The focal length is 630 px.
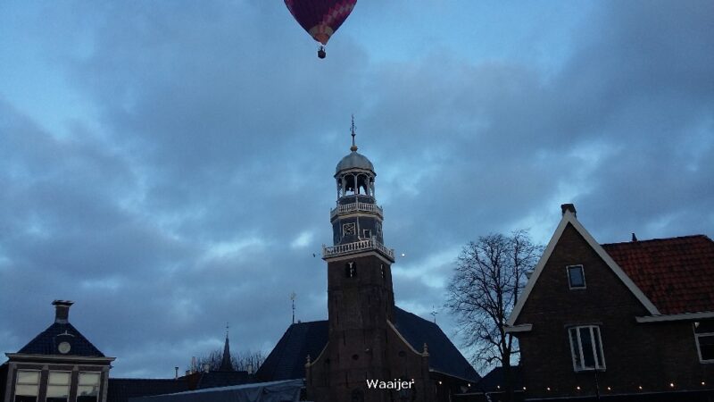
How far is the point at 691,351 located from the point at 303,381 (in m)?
16.6

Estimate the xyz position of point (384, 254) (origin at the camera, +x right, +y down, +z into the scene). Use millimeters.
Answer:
(2670, 5209, 62281)

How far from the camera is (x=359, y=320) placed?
58.8 metres

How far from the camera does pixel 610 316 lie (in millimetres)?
28859

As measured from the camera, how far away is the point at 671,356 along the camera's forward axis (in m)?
27.5

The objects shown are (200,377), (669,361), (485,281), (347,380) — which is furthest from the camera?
(200,377)

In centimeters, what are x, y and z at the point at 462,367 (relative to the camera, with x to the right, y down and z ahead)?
(1261, 1984, 7569)

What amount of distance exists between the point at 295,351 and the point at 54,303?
24045mm

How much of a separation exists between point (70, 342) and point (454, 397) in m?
37.2

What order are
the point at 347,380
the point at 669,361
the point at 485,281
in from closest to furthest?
the point at 669,361 → the point at 485,281 → the point at 347,380

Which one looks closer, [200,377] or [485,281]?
[485,281]

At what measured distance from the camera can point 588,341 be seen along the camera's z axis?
28.9m

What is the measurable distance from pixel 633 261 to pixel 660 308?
10.3 feet

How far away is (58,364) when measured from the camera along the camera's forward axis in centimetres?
4988

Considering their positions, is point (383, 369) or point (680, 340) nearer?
point (680, 340)

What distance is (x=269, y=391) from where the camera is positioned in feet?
80.0

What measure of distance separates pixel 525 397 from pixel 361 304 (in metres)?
30.9

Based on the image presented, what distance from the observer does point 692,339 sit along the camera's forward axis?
27.4m

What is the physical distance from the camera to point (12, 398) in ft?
156

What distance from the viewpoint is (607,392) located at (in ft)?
92.0

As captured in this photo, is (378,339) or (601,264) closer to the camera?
(601,264)

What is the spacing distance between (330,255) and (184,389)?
18.5 metres

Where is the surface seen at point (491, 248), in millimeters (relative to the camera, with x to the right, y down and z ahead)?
(9923, 3527, 46906)
